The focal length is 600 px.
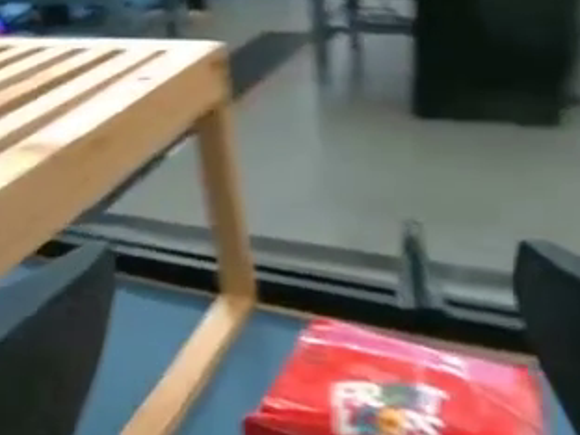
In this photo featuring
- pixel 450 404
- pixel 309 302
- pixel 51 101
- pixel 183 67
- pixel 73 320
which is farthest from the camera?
pixel 309 302

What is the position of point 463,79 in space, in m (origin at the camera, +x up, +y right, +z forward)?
(0.568, 0.708, 2.462)

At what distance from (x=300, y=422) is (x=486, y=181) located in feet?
6.827

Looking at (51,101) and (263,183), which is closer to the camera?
(51,101)

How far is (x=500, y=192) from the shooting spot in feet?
6.717

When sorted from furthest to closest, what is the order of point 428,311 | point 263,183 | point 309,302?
1. point 263,183
2. point 309,302
3. point 428,311

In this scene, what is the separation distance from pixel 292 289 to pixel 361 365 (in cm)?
21.8

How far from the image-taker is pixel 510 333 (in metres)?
0.333

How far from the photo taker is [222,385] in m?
0.320

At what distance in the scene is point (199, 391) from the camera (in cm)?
31.9

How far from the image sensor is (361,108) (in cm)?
267.8

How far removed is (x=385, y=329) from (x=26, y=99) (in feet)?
0.744

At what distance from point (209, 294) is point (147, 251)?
5.9 cm

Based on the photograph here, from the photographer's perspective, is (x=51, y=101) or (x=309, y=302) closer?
(x=51, y=101)

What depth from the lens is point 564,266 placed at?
0.095 meters

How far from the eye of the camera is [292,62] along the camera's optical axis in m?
3.189

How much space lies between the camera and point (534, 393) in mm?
149

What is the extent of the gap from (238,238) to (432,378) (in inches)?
8.38

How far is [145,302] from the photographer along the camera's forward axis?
1.245 feet

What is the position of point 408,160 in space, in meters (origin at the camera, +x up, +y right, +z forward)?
(0.215, 0.437, 2.268)

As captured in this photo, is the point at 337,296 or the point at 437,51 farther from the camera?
the point at 437,51

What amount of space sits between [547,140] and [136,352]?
2.285 m

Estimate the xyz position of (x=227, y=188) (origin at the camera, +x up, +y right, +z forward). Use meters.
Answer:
(0.016, -0.035, 0.334)
